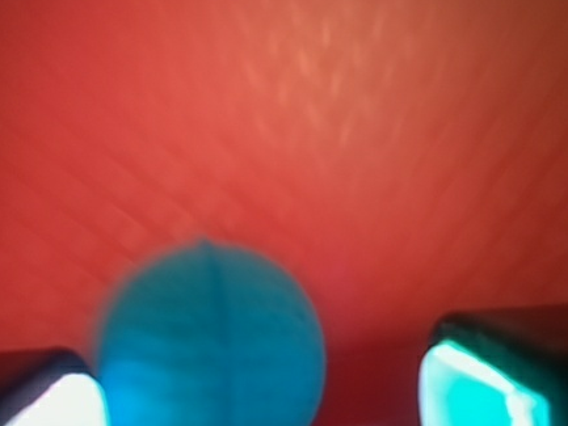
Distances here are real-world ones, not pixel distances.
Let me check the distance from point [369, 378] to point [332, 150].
5.3 cm.
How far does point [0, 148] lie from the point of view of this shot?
9.9 cm.
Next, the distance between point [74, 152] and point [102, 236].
2.1 cm.
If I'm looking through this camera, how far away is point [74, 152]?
9.9 cm.
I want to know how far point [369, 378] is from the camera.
9.8 cm.
